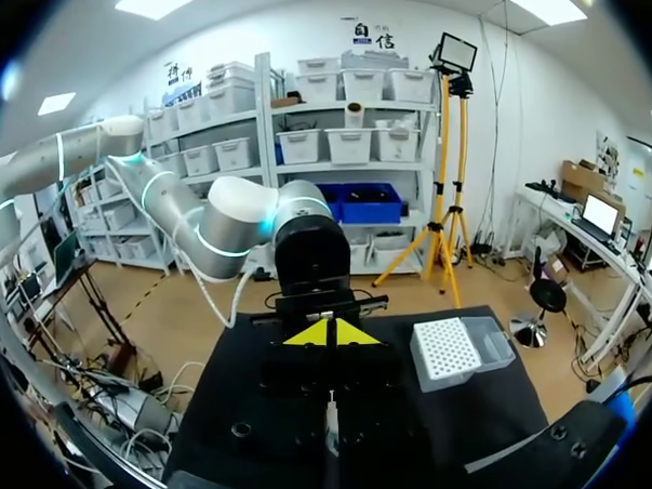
I want to know how far the point at (x=468, y=170) is from the camera. (Unit: centimetres) No need to be exact. Don't use digits.
=> one hundred seventy-nine centimetres
What is the distance between the camera and the tip box at (x=460, y=348) (centimetres)? No need to be exact. Don't use digits.
=> thirty-three centimetres
Depth estimate for the point at (x=185, y=219), please. (Unit: centimetres) No need to be exact. Don't use digits.
=> thirty-three centimetres
Which of the point at (x=170, y=314) and the point at (x=418, y=195) is at the front, depth-wise?
=> the point at (x=170, y=314)
What depth does the camera see the point at (x=452, y=141) at (centimetres)? No need to be exact. Don't use digits.
=> one hundred sixty-six centimetres
Can you tell how far the point at (x=360, y=52) is from the camera (centimetres)? No need to be exact. Don't use digits.
=> one hundred forty-three centimetres
Depth of the point at (x=169, y=109) from the viewer (centimetres)? No need to be exact. Don't use digits.
=> one hundred thirty-one centimetres
Not the pixel distance, the real one: how far is the point at (x=468, y=170) from the tip box at (x=460, y=348) (centimetres)? No need to be exact. Don't use digits.
=> two hundred five centimetres
